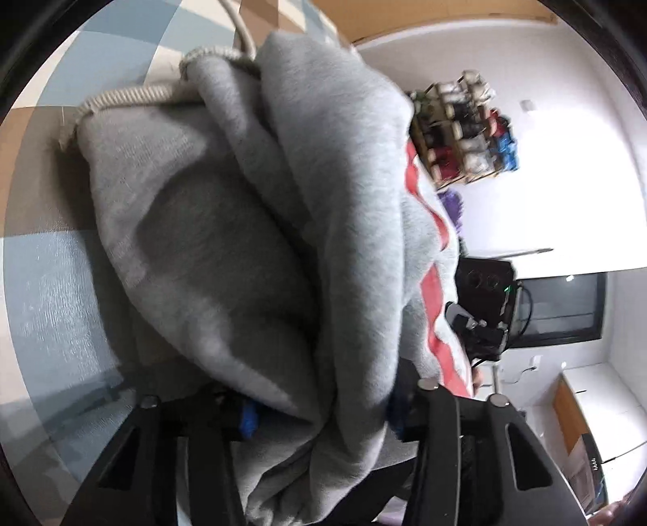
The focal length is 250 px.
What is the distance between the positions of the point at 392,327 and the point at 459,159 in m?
1.514

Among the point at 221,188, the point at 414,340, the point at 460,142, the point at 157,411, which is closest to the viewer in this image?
the point at 157,411

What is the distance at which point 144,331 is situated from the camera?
0.095 metres

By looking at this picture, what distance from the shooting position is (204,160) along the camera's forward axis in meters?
0.077

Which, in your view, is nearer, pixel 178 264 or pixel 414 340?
pixel 178 264

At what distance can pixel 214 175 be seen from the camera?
0.079 m

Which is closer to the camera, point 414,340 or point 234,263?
point 234,263

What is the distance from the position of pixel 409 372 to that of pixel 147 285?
0.102 meters

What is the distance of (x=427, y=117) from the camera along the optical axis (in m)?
1.202

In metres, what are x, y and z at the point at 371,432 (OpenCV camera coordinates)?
(0.018, 0.057, 0.077)

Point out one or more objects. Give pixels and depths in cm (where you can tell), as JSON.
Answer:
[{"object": "grey sweatshirt", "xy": [251, 227], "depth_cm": 8.2}, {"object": "dark screen", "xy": [562, 308]}, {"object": "ribbed hem", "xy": [134, 95]}]

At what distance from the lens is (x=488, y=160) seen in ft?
3.521

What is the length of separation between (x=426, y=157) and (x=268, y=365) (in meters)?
1.512

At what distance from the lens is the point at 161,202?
7.2 centimetres

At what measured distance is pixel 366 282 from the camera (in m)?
0.070

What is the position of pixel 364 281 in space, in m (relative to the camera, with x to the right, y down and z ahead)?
(0.012, 0.001, 0.070)

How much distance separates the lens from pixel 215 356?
72 millimetres

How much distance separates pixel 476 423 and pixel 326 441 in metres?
0.061
